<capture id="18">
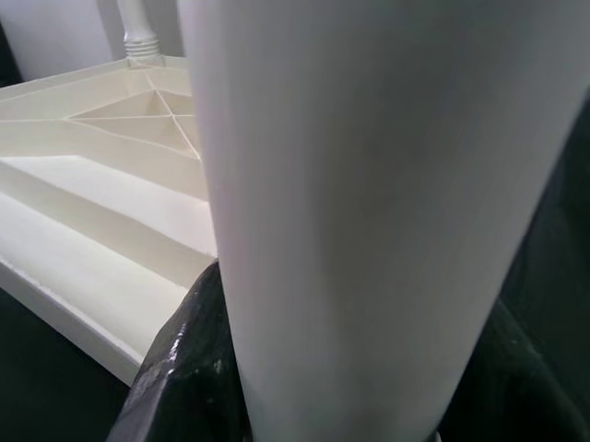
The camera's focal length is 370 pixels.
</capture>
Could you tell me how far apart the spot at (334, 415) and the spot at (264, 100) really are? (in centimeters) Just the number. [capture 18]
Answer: 4.7
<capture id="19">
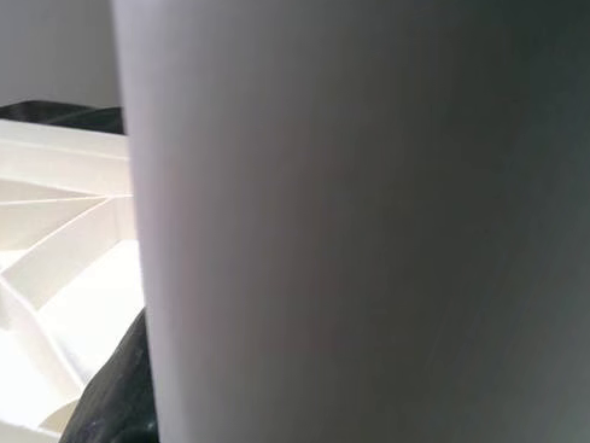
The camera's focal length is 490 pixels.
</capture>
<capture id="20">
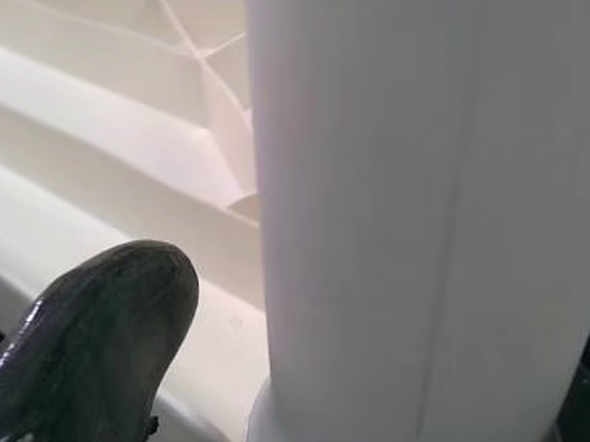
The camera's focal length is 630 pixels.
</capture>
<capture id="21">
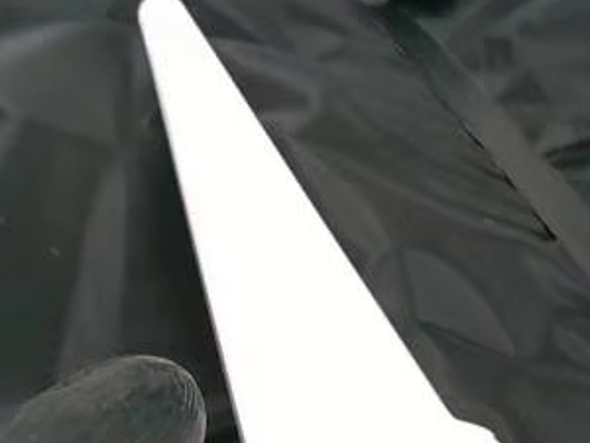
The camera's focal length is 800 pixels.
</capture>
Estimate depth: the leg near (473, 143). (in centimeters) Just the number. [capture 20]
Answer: 4.9
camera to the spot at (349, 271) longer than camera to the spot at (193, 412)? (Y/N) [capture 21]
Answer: Y
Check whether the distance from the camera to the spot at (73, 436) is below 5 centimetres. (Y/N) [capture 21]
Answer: N
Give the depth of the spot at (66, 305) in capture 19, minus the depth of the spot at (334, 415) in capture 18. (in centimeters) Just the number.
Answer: 16.8
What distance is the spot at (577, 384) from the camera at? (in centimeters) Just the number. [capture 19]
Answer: 5.6
